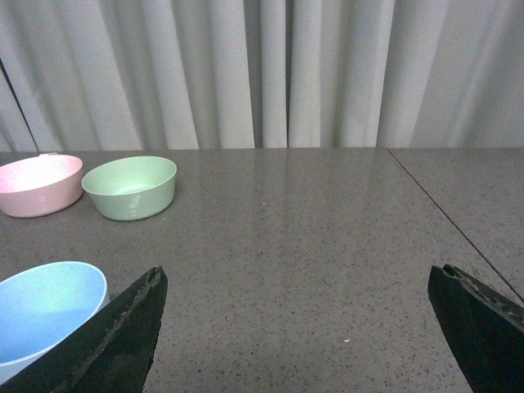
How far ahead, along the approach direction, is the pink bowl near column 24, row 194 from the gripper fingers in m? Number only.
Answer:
0.266
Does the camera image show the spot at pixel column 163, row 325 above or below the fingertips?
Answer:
below
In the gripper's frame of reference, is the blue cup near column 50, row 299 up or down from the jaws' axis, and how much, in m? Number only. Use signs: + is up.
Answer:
-0.102
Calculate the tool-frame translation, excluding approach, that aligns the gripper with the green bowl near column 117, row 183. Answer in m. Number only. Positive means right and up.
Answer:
(-0.218, -0.144)
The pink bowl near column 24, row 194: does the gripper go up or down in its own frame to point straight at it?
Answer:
down
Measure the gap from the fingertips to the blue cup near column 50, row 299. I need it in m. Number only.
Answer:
0.204
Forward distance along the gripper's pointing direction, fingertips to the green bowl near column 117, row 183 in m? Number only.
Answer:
0.340
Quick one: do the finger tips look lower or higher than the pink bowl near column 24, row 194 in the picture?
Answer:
lower
